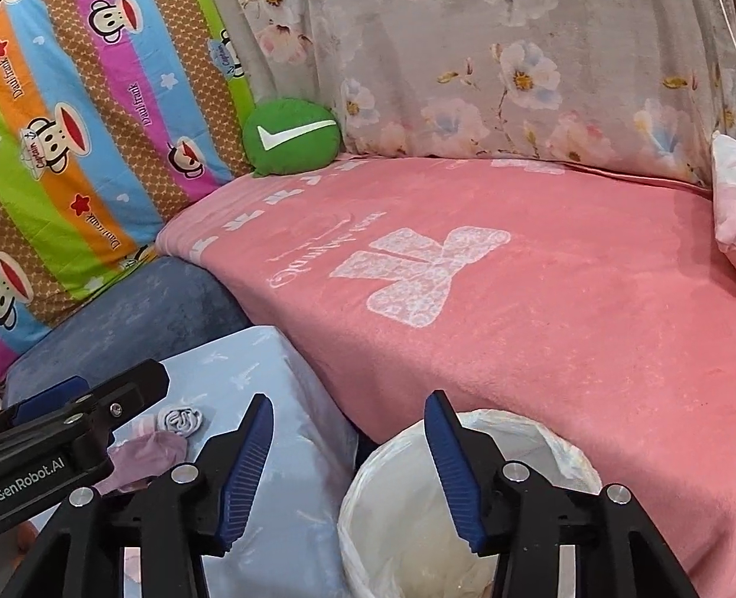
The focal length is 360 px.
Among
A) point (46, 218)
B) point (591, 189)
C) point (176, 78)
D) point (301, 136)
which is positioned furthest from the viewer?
point (301, 136)

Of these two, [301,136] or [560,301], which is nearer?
[560,301]

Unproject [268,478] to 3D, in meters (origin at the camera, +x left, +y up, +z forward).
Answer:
(0.108, -0.198, 0.358)

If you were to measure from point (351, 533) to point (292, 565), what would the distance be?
0.07m

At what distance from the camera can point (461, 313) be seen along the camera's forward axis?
1.499 feet

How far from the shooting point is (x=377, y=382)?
49.3cm

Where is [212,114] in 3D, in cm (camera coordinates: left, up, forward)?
(52.9, 64.6, 107.2)

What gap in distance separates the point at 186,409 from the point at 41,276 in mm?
817

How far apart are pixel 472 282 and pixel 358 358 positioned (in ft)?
0.63

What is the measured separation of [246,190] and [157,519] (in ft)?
4.01

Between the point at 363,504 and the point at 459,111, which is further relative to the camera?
the point at 459,111

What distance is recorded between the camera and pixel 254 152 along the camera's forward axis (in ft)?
3.96

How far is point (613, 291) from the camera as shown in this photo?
415 millimetres

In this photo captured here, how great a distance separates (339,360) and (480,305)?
0.22 m

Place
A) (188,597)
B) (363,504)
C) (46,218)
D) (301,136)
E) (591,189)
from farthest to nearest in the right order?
1. (301,136)
2. (46,218)
3. (591,189)
4. (363,504)
5. (188,597)

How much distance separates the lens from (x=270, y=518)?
0.32 m

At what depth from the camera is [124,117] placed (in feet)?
2.66

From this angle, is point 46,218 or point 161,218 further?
point 161,218

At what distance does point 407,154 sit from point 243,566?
1.16 metres

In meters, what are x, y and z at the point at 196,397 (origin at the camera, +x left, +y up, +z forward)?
(0.252, -0.144, 0.486)

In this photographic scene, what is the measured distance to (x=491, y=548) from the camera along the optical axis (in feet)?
0.21

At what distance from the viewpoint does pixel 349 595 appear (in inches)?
9.38

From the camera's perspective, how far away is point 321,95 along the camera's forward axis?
1.17m
